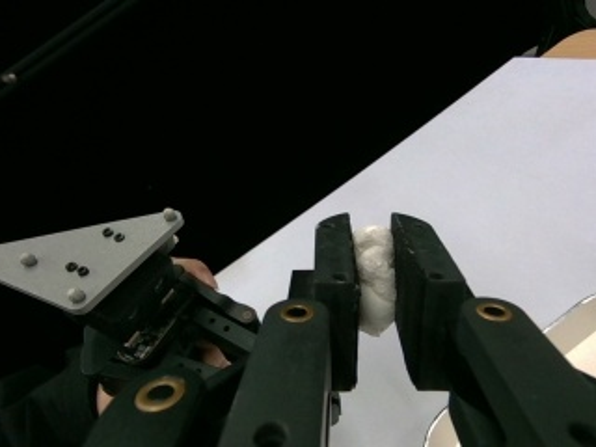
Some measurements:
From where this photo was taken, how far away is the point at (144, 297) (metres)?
0.19 metres from the camera.

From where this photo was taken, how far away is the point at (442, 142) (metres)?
0.45 metres from the camera.

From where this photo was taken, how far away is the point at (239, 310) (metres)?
0.23 metres from the camera.

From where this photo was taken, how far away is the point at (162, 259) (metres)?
0.20 metres from the camera.

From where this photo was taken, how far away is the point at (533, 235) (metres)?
0.28 metres from the camera.

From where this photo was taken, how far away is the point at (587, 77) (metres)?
0.38 metres from the camera.

